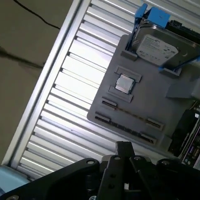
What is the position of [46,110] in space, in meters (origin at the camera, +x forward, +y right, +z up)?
(0.383, -0.121, -0.024)

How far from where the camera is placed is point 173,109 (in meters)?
0.356

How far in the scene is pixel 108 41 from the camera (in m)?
0.368

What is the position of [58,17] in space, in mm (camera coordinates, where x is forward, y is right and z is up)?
(1157, -282, 565)

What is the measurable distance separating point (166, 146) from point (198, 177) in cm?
26.4

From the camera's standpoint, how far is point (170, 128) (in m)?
0.356

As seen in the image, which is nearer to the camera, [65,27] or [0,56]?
[65,27]

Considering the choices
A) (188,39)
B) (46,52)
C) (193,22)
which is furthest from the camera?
(46,52)

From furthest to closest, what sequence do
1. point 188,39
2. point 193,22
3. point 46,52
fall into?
point 46,52 → point 193,22 → point 188,39

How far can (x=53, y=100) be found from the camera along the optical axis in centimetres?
38.0

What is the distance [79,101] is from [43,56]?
91.8cm

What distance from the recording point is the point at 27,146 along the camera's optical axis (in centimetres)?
38.5

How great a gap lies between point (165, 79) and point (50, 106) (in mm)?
264

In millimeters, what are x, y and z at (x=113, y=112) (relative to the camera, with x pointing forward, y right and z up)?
(361, 29, -28)

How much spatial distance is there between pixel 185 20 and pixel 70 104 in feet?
1.049

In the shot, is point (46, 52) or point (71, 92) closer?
point (71, 92)

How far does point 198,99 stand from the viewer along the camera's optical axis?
224 mm

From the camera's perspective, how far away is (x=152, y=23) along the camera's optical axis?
20.9cm

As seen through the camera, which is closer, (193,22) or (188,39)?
(188,39)

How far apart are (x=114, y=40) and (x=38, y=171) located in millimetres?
346

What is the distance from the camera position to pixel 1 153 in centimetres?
121.8

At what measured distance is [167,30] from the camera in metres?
0.211

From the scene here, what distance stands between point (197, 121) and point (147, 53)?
0.508ft
